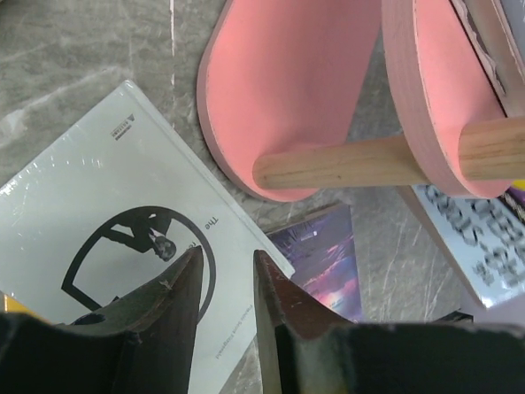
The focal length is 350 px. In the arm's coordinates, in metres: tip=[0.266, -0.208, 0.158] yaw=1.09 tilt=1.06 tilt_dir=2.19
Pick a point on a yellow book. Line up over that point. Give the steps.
Yellow book: pixel (12, 305)
Spot straight below the gripper: (130, 240)
Gap right in the picture ≈ -0.065 m
Gap up in the picture ≈ -0.041 m
Picture right, in the arm's axes = (cos(yaw), sin(yaw)) = (cos(1.09), sin(1.09)) = (0.462, 0.887)
Picture up, in the arm's axes = (-sin(yaw), cos(yaw)) = (-0.887, 0.462)
Move = gap right × picture right + gap up × picture up = -0.065 × (0.462, 0.887) + (-0.041) × (-0.887, 0.462) = (0.006, -0.077) m
Goal = tip + move = (0.266, -0.208) + (0.006, -0.077) = (0.272, -0.285) m
Length of the move = √(0.006² + (-0.077)²) = 0.077 m
Lined up already (within 0.02 m)? 0.077 ≥ 0.02, so no
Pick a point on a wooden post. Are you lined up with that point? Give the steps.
Wooden post: pixel (492, 145)
Spot straight below the gripper: (130, 240)
Gap right in the picture ≈ 0.104 m
Gap up in the picture ≈ 0.052 m
Picture right, in the arm's axes = (cos(yaw), sin(yaw)) = (cos(1.09), sin(1.09)) = (0.462, 0.887)
Picture up, in the arm's axes = (-sin(yaw), cos(yaw)) = (-0.887, 0.462)
Move = gap right × picture right + gap up × picture up = 0.104 × (0.462, 0.887) + 0.052 × (-0.887, 0.462) = (0.002, 0.116) m
Goal = tip + move = (0.266, -0.208) + (0.002, 0.116) = (0.268, -0.092) m
Length of the move = √(0.002² + 0.116²) = 0.116 m
Lined up (within 0.02 m)? 0.116 ≥ 0.02, so no
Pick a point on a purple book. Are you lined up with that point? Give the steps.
Purple book: pixel (317, 243)
Spot straight below the gripper: (130, 240)
Gap right in the picture ≈ 0.209 m
Gap up in the picture ≈ -0.008 m
Picture right, in the arm's axes = (cos(yaw), sin(yaw)) = (cos(1.09), sin(1.09)) = (0.462, 0.887)
Picture up, in the arm's axes = (-sin(yaw), cos(yaw)) = (-0.887, 0.462)
Move = gap right × picture right + gap up × picture up = 0.209 × (0.462, 0.887) + (-0.008) × (-0.887, 0.462) = (0.104, 0.182) m
Goal = tip + move = (0.266, -0.208) + (0.104, 0.182) = (0.370, -0.026) m
Length of the move = √(0.104² + 0.182²) = 0.210 m
Lined up (within 0.02 m)? 0.210 ≥ 0.02, so no
